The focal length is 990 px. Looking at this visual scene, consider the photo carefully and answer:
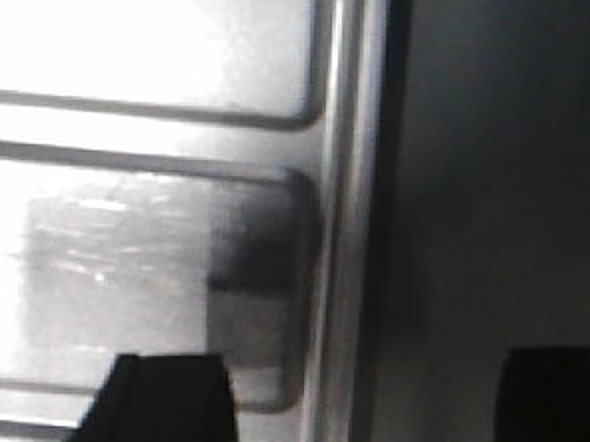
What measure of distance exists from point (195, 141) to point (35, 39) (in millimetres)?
26

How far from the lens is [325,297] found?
0.472 feet

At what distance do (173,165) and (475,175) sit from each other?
4.4 cm

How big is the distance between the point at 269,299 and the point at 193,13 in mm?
42

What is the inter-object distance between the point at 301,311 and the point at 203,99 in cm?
3.4

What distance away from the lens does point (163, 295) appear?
0.148 meters

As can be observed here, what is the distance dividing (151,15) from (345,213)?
39 millimetres

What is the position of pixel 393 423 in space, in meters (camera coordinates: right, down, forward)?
(0.015, 0.031, 0.153)

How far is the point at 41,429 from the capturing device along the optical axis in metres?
0.159

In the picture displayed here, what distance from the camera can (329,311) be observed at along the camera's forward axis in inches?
5.68

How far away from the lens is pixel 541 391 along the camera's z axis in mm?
118

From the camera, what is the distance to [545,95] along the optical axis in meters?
0.138

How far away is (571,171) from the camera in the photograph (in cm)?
14.1

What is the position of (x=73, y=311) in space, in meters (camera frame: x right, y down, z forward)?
(-0.033, 0.013, 0.150)

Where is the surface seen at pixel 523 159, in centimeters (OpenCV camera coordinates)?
(3.3, -0.9, 14.1)

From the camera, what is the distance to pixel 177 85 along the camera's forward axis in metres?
0.139

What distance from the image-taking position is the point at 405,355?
0.151 meters
